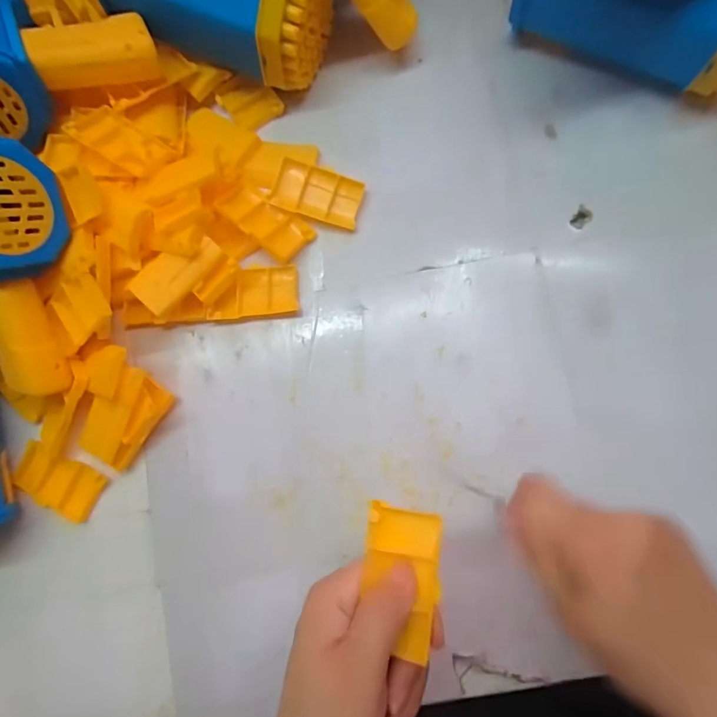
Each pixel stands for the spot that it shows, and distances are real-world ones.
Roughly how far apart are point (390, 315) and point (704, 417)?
0.684ft

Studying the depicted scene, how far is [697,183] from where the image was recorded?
0.980 feet

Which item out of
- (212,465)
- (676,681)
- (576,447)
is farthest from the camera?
(212,465)

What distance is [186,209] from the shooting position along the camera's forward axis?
300 mm

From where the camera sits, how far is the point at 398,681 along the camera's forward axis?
198 mm

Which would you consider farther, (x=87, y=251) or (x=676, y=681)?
(x=87, y=251)

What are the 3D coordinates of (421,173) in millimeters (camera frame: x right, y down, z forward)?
(46, -136, 331)

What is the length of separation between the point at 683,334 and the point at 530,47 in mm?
228

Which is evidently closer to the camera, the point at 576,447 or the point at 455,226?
the point at 576,447

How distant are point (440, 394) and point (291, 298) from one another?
123 mm

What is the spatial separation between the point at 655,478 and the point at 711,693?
122mm

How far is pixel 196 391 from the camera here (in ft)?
1.06

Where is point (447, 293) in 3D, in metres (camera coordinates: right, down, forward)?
(0.061, -0.045, 0.310)

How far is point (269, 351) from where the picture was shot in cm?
32.2

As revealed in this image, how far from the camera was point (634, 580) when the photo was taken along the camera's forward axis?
0.19m

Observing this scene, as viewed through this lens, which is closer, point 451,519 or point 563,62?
point 451,519

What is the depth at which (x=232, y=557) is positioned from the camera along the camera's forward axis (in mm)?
306

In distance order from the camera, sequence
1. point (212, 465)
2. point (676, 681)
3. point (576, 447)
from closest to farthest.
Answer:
point (676, 681) < point (576, 447) < point (212, 465)

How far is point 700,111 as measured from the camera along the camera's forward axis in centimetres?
31.1

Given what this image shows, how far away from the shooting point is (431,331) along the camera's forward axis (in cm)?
30.8

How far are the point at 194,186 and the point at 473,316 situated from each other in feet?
0.68

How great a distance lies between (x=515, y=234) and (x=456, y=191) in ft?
0.17

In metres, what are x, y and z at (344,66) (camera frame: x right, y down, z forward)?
(-0.011, -0.224, 0.346)
